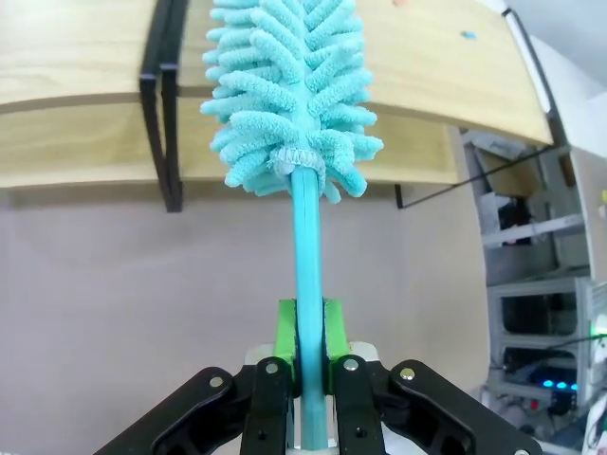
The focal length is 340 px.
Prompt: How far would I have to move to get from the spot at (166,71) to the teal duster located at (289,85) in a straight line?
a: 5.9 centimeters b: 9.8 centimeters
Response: b

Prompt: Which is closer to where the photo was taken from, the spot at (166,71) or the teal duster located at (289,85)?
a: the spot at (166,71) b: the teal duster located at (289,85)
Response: b

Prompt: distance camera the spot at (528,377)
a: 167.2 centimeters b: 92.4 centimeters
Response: a

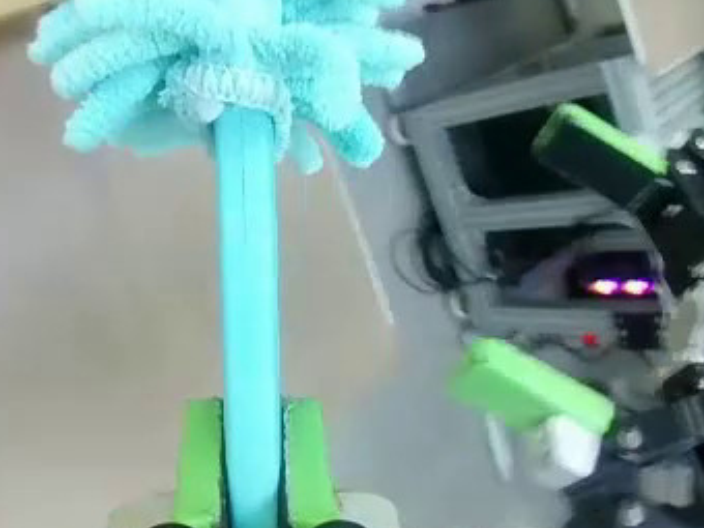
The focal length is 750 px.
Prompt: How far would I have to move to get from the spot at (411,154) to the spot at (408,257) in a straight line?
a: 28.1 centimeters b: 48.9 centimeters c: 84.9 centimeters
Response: a

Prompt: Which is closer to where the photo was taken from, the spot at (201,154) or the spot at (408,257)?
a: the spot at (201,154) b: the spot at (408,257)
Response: a

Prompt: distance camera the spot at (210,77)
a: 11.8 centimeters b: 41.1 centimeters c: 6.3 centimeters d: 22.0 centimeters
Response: a

